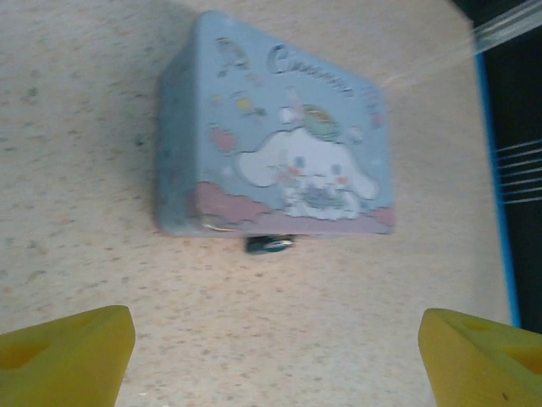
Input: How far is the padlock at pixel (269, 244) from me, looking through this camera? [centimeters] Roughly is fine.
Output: Maybe 25 cm.
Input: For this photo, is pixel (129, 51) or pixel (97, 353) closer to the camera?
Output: Pixel (97, 353), by the look of it.
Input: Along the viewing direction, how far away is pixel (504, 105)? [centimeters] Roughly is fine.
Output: Roughly 68 cm.
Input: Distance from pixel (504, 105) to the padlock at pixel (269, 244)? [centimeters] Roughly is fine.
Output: Close to 70 cm.
